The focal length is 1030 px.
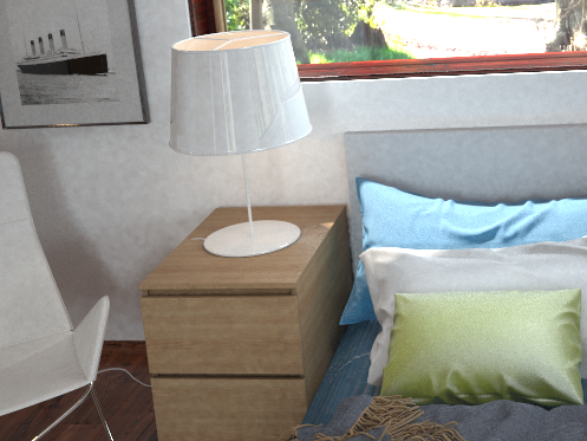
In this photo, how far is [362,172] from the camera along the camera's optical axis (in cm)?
321

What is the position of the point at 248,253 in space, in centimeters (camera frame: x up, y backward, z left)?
(-9, -294, 12)

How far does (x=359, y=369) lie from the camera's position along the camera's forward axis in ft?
8.90

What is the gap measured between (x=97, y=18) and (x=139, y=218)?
0.67 meters

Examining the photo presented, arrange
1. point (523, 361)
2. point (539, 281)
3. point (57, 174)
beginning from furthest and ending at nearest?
point (57, 174)
point (539, 281)
point (523, 361)

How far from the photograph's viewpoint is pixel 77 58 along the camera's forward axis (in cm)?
333

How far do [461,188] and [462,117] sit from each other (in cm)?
22

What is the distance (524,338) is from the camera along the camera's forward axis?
2411 millimetres

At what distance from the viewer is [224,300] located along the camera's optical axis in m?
2.79

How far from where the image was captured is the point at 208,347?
2.85m

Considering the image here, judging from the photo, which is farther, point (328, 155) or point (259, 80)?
point (328, 155)

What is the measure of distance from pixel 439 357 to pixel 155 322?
82cm

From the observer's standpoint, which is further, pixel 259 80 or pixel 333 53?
pixel 333 53

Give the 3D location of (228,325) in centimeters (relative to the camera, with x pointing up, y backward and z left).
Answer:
(-27, -281, 16)

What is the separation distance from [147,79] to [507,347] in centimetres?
152

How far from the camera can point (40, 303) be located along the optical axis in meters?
3.16

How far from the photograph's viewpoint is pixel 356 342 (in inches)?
114

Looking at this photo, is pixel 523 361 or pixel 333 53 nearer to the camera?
pixel 523 361

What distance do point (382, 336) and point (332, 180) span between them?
2.37 ft

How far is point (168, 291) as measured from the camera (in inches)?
112

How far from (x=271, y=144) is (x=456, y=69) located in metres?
0.68

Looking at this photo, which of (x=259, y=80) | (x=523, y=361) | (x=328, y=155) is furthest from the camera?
(x=328, y=155)

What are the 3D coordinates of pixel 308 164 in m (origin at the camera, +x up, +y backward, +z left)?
(0.18, -3.29, -0.05)
